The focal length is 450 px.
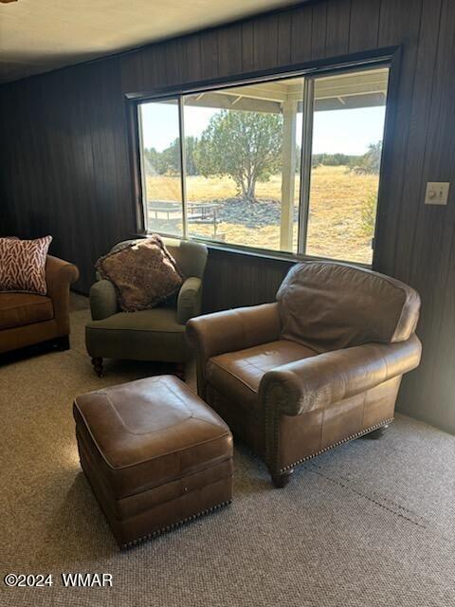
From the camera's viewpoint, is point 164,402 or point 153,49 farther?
point 153,49

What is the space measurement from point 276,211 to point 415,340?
1414mm

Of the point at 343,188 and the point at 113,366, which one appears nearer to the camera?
the point at 343,188

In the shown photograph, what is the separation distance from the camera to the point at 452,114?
2.13 meters

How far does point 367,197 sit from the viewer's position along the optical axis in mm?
2637

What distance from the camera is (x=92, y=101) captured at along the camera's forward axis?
420 cm

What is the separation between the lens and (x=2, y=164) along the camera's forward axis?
5.58 m

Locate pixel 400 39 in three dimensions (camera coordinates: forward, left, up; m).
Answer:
(2.22, -0.86, 1.31)

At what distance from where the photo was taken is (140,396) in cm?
195

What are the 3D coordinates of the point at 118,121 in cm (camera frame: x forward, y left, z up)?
(402, 97, 163)

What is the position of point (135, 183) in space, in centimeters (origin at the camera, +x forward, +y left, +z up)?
(406, 84, 109)

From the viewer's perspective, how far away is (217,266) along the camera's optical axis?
11.6 feet

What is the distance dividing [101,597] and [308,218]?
232 centimetres

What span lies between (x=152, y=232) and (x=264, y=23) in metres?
1.97

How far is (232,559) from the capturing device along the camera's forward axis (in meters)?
1.66

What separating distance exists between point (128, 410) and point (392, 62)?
212cm

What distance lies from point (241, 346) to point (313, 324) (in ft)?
1.34

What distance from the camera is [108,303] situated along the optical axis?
3078 millimetres

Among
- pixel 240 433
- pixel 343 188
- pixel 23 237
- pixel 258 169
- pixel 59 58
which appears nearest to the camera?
pixel 240 433

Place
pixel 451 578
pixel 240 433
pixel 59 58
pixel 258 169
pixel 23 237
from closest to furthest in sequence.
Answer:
pixel 451 578
pixel 240 433
pixel 258 169
pixel 59 58
pixel 23 237

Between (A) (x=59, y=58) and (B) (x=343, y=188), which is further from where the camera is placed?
(A) (x=59, y=58)

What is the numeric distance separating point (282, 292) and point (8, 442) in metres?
1.70

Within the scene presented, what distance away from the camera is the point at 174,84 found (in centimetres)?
341
